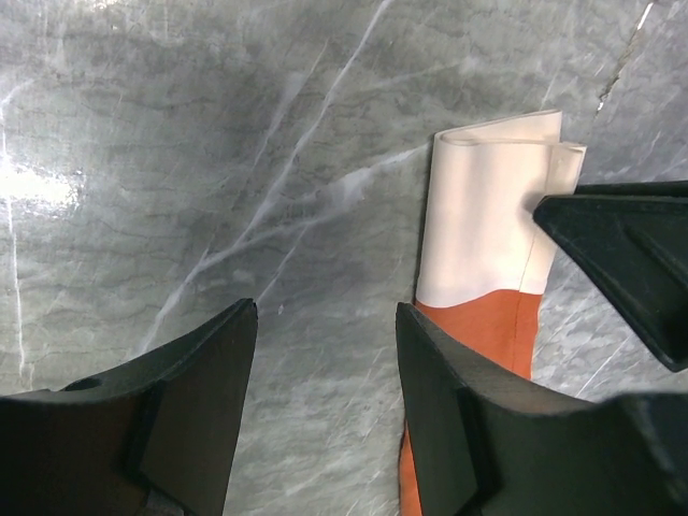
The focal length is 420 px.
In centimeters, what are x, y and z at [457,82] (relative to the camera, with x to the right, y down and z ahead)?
(4.6, -7.1, 16.7)

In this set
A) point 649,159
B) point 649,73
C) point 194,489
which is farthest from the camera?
point 649,159

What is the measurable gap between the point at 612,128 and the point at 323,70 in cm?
15.7

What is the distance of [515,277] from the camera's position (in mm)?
207

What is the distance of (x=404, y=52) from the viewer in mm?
153

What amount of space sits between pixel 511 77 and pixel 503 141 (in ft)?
0.085

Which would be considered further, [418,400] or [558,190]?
[558,190]

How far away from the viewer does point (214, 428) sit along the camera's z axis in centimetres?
10.2

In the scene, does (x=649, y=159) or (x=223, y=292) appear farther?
(x=649, y=159)

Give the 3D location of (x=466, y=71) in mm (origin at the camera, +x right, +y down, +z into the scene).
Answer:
(49, -75, 166)

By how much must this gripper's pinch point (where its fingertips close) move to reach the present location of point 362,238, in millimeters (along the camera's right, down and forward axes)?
(15, -27, 30)

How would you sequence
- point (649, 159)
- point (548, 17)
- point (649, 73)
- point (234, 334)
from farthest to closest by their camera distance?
point (649, 159) > point (649, 73) > point (548, 17) > point (234, 334)

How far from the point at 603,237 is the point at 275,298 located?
13.5 centimetres

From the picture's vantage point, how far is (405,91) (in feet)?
0.525

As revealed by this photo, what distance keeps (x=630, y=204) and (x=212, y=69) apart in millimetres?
156

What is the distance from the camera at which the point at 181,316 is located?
0.534 feet

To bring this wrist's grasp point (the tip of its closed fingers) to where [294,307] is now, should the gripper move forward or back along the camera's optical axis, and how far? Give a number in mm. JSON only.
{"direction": "forward", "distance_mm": 32}

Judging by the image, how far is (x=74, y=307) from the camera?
146 millimetres

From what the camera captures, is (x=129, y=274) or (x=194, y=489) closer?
(x=194, y=489)

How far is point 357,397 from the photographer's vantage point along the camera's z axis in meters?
0.219

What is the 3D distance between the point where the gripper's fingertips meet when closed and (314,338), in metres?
0.047

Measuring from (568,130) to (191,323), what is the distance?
19.1 centimetres

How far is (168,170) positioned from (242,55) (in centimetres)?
4.4

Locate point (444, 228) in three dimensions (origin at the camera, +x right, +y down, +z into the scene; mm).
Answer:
(43, -14, 180)

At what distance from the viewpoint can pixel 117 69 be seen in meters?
0.123

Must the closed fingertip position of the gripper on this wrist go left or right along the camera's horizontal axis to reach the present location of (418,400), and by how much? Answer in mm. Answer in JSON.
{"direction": "right", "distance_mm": 26}

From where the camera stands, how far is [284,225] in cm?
16.4
